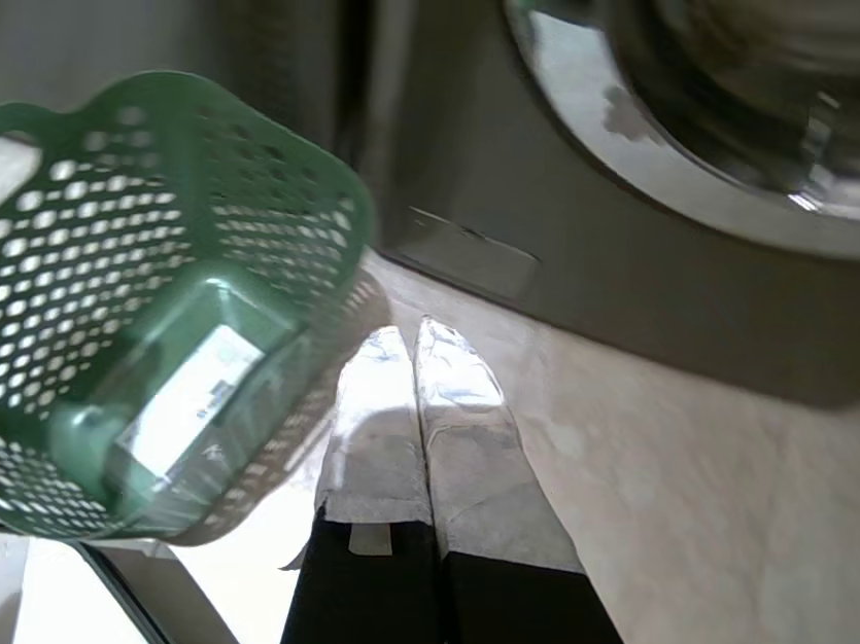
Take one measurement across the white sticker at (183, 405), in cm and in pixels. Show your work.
Physical size ≈ 19.2 cm
Endpoints: (139, 461), (240, 336)
Size in the image = √((240 − 139)² + (461 − 336)²) = 161 px
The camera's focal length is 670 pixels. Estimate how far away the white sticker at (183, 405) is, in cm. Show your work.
Depth = focal length × physical size / size in the image = 670 × 19.2 / 161 = 79.9 cm
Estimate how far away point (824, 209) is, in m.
0.477
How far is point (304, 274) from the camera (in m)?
0.735
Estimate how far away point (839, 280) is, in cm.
56.3
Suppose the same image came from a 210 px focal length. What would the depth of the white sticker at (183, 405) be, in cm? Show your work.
Depth = focal length × physical size / size in the image = 210 × 19.2 / 161 = 25.0 cm
